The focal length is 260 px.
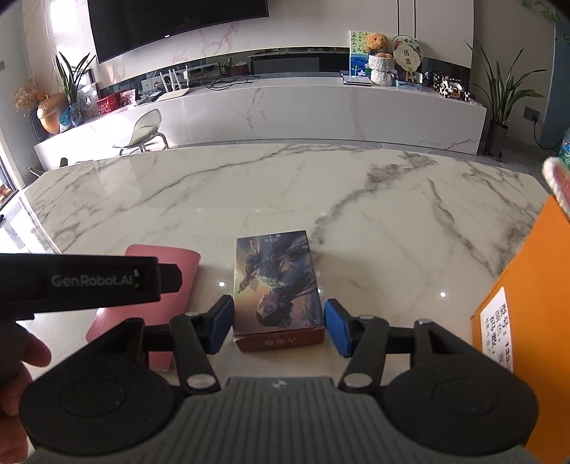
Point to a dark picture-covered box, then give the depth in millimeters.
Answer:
[276,282], 161 millimeters

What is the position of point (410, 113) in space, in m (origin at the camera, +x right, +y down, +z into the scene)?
(0.668, -0.650, 1.140)

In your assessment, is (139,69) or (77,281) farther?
(139,69)

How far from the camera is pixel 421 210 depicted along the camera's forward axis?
0.844 feet

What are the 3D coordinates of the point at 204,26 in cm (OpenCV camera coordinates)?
(-41.6, -117.6, 107.3)

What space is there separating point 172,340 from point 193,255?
0.14m

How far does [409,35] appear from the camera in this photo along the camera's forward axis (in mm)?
1026

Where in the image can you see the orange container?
[527, 307]

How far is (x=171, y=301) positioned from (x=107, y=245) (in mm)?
151

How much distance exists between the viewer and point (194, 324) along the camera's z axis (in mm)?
101

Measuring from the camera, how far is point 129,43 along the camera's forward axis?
112.7 centimetres

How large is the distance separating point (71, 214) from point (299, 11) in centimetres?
147.2

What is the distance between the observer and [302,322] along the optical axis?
0.14 meters

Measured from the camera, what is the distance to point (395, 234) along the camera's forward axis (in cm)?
23.5

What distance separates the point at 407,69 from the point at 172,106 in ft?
4.32

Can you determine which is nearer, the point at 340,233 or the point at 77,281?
the point at 77,281

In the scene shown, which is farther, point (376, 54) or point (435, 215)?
point (376, 54)

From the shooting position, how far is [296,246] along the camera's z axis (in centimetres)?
17.7

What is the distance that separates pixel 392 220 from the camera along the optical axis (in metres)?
0.25
